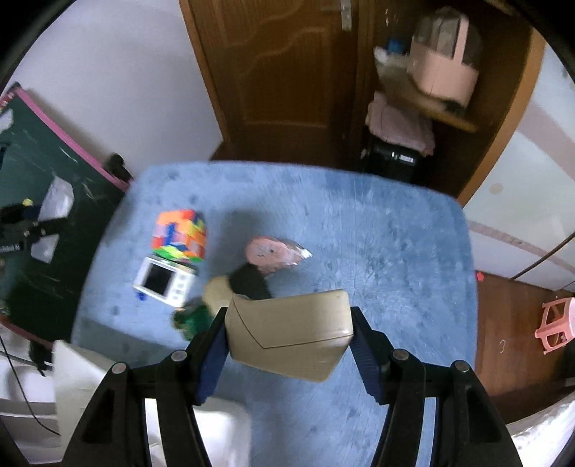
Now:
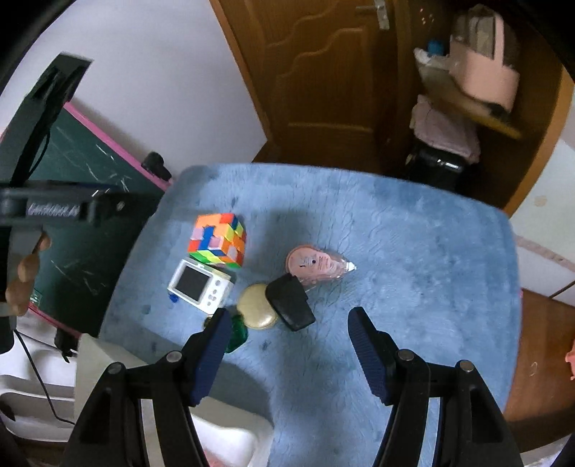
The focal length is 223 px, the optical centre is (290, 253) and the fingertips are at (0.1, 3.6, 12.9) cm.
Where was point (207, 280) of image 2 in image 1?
[172, 275]
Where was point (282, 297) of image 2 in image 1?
[243, 286]
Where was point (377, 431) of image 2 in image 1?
[350, 410]
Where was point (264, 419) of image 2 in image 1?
[239, 405]
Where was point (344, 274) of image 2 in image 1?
[300, 261]
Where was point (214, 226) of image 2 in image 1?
[176, 223]
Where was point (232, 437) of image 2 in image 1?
[212, 425]
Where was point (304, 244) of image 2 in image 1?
[262, 235]
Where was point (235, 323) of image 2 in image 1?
[201, 313]
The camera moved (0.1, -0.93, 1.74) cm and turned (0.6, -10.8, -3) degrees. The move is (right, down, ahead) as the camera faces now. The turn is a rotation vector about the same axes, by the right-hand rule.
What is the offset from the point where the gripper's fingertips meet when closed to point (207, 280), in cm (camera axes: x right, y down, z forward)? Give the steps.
Match in image 1: (172, 275)
Lens distortion: too large to triangulate
Depth by eye ≈ 27.3 cm
Right of the camera ≈ -10.9 cm
Down from the camera ≈ 3.4 cm
From the fingertips = (right, down, depth) - fingertips = (-10.9, 3.4, 27.3) - (0.1, 3.6, 12.9) = (-11.0, -0.2, 14.4) cm
Between the fingers? no
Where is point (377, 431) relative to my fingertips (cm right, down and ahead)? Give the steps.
Match in image 1: (350, 410)
Lens distortion: too large to triangulate
Depth by eye ≈ 16.4 cm
Right of the camera ≈ 9.1 cm
Down from the camera ≈ 18.8 cm
From the fingertips = (right, down, depth) - fingertips = (9.1, 18.8, 16.4) - (0.1, 3.6, 12.9) = (9.0, 15.2, 3.5) cm
Between the fingers? no
